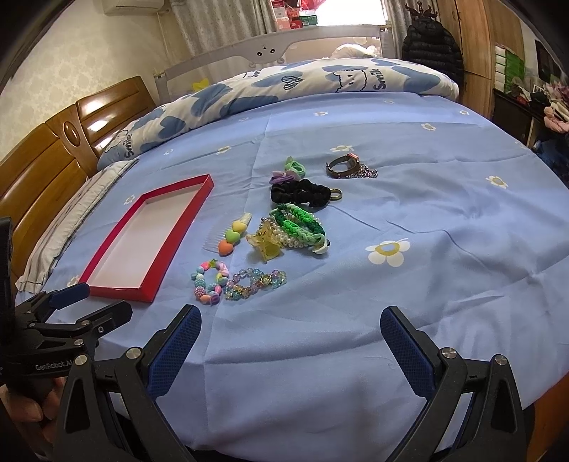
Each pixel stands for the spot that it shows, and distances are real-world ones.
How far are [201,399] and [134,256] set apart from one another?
28.0cm

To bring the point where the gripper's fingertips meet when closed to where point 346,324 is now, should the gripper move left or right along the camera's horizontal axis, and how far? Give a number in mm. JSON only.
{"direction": "right", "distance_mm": 46}

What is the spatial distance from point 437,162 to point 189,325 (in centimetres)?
45.4

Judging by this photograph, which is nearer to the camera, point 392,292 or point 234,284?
point 392,292

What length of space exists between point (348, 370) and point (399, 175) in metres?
0.304

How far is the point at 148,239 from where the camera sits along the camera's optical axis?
33.8 cm

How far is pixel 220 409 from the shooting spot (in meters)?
0.138

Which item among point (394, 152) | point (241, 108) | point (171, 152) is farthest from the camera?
point (241, 108)

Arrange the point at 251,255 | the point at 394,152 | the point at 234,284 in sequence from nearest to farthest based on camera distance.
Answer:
the point at 234,284, the point at 251,255, the point at 394,152

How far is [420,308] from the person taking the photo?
16.2 cm

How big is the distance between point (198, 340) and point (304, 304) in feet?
0.357

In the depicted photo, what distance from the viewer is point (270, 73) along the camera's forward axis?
84.0 centimetres

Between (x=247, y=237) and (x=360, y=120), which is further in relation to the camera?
(x=360, y=120)

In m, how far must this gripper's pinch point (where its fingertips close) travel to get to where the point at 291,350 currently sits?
0.061

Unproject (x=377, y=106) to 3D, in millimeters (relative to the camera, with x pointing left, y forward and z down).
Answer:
(-318, 630, -498)

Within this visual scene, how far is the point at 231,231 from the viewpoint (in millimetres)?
278

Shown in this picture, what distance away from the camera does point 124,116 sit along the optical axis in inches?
40.86

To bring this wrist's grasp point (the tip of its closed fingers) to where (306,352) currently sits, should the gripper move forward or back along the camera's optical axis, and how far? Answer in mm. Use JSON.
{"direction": "forward", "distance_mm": 32}

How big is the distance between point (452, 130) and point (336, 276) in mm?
593

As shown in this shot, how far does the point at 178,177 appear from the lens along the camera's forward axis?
0.508 metres

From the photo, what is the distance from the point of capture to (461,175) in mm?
288

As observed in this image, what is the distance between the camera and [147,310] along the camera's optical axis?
0.222m

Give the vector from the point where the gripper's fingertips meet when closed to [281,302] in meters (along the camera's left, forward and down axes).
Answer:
(0.009, 0.070, 0.018)

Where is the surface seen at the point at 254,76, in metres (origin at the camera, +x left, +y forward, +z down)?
(0.173, 0.846, -0.833)

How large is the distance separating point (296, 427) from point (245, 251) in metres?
0.204

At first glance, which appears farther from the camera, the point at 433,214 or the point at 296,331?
the point at 433,214

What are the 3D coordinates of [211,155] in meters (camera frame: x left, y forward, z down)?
(0.221, 0.557, -0.252)
